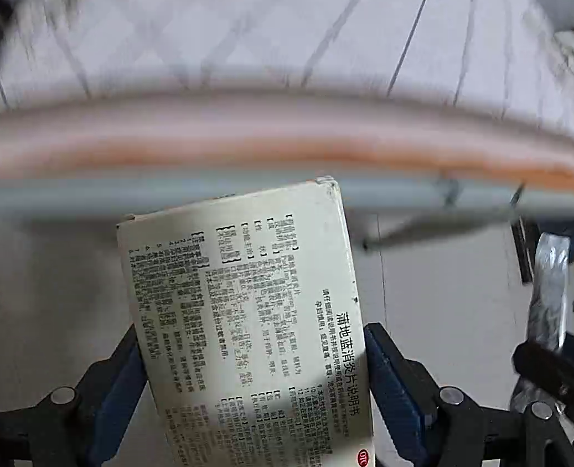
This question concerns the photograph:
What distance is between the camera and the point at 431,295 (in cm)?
101.0

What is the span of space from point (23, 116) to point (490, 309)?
1.35 meters

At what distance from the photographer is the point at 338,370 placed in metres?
0.10

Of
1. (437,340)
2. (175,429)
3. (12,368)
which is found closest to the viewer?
(175,429)

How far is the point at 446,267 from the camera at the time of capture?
104.6cm

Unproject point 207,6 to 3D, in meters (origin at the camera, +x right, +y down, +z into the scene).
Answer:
(-0.056, -0.172, 0.213)

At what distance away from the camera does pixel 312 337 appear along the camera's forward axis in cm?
9.7

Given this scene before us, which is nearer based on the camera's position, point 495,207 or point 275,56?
point 275,56

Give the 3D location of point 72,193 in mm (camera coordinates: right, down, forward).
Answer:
(-132, -25, 181)

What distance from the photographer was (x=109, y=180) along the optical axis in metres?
0.18

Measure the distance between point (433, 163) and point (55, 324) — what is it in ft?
3.02

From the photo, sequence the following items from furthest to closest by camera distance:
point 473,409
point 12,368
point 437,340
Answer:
point 437,340 → point 12,368 → point 473,409

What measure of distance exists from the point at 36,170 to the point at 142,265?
14.6 centimetres

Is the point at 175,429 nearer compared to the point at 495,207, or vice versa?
the point at 175,429

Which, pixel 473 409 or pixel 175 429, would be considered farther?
pixel 175 429

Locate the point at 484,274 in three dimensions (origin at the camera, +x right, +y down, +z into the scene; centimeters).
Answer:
(72.2, 14.4, 109.5)

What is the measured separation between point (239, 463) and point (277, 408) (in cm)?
2.3

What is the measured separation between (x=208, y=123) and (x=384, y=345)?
6.39 inches

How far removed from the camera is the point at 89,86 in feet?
0.58

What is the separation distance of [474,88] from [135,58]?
0.30 metres

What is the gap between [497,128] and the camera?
28.0cm

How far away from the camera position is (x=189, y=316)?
0.302 feet

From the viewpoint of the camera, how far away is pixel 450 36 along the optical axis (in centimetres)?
29.2
